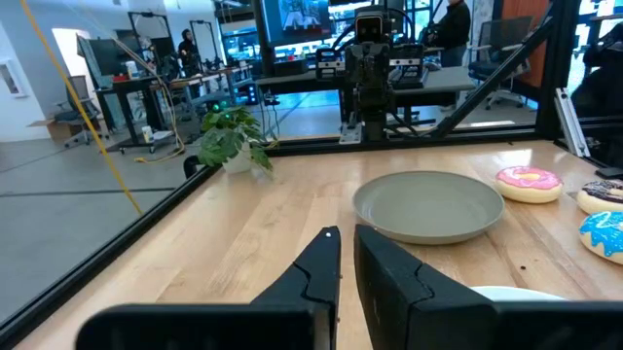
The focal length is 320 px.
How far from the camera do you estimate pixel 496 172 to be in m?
0.555

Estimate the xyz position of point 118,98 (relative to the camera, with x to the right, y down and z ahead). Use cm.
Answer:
(-245.5, -100.1, 391.8)

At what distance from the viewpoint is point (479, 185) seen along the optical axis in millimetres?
463

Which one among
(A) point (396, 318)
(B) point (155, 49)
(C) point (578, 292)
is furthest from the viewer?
(B) point (155, 49)

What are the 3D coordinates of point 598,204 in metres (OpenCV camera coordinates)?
(0.350, 0.032, 0.384)

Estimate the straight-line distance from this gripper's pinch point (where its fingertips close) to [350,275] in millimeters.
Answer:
261

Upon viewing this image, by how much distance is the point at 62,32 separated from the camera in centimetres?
397.8

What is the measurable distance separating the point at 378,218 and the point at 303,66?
988 mm

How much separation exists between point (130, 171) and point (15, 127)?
2.816m

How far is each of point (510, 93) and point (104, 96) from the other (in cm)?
517.0

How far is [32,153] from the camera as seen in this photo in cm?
441.2

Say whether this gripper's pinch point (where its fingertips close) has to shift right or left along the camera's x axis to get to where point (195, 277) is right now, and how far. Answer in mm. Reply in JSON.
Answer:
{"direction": "left", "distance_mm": 155}

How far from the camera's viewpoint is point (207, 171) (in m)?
0.708

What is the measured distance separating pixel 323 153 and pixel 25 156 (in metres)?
5.353

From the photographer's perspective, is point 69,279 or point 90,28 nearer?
point 69,279

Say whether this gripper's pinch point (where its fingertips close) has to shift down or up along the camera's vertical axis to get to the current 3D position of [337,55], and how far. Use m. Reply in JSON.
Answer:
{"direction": "up", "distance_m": 0.260}

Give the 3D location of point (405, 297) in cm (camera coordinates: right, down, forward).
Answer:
(1.8, 2.3, 6.1)

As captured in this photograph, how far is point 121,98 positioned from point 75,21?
1375mm

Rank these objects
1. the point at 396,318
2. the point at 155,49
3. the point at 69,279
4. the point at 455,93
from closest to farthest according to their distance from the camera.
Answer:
the point at 396,318, the point at 69,279, the point at 455,93, the point at 155,49

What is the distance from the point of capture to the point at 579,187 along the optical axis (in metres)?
0.472

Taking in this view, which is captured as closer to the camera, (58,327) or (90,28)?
(58,327)

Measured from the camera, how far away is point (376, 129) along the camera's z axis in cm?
73.6

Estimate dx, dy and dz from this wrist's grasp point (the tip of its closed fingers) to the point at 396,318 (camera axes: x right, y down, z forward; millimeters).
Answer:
(7, 11, -43)

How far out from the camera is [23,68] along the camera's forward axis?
4.496 m

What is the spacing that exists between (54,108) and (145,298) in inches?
236.85

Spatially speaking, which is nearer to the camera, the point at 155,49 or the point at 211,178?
the point at 211,178

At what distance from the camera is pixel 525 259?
0.342 m
